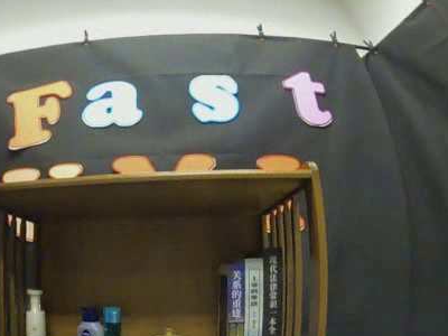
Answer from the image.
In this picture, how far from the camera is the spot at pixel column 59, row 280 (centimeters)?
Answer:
80.1cm
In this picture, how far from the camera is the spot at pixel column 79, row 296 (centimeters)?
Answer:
79.3cm
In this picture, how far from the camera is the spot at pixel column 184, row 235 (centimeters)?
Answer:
88.3cm
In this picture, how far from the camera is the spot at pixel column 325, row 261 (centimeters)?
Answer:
52.8cm
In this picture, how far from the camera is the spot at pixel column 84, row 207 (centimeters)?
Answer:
71.2cm
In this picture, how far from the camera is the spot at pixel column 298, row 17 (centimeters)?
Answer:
221.8cm
